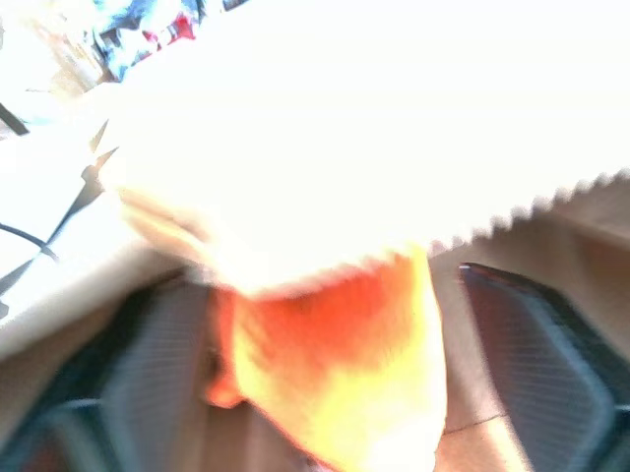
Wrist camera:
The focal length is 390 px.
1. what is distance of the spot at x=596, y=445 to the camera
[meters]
About 0.061 m from the camera.
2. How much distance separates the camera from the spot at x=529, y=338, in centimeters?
It's about 7.6 cm away.
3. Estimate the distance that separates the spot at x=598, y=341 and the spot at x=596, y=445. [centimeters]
The distance is about 1.6 cm.
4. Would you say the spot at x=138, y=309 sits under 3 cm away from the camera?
no
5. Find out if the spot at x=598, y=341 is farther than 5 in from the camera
no
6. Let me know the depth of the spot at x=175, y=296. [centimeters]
Looks like 7.5 cm.
